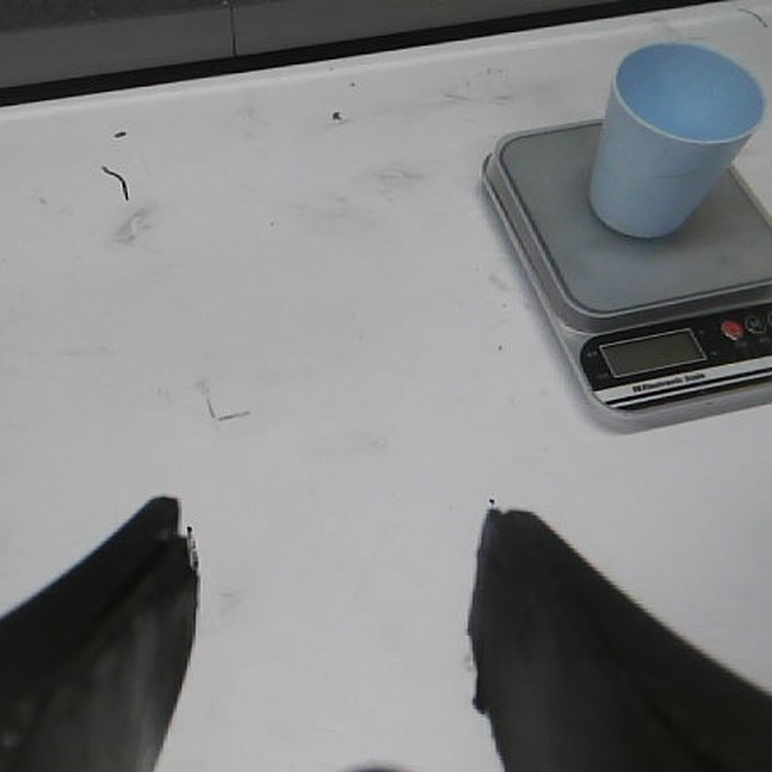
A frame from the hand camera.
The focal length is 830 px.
Q: If the robot turned its wrist camera as little as possible so that the scale at (x=691, y=323) just slipped out of view, would it turn left or right?
A: left
Q: Hooking the cup and towing it rightward across the picture would take it which way, toward the centre or away from the centre?
A: away from the centre
